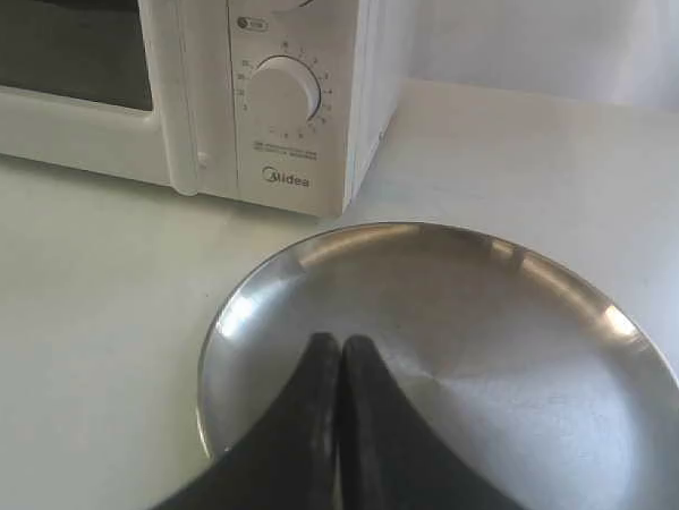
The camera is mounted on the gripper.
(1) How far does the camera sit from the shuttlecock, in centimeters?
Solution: No shuttlecock in view, so I can't say.
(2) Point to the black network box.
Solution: I don't see any black network box in this image.
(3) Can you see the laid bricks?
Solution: no
